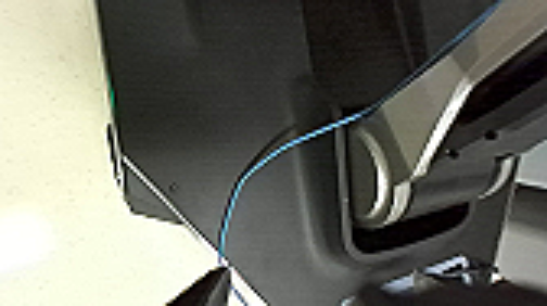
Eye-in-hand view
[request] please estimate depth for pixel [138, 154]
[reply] 30 cm
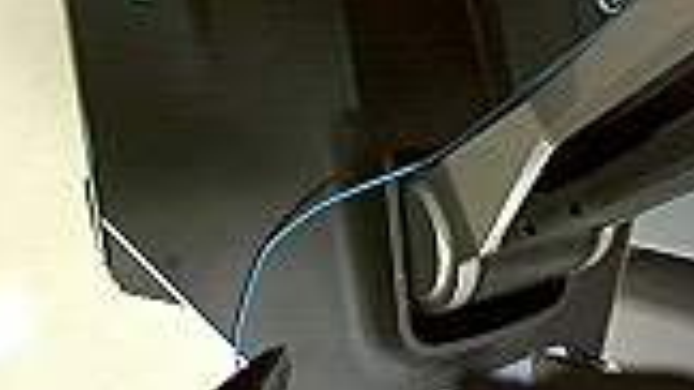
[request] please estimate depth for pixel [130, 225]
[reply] 30 cm
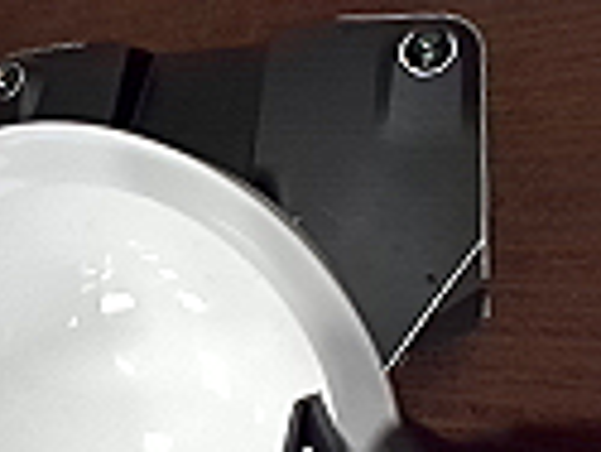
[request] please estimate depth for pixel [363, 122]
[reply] 44 cm
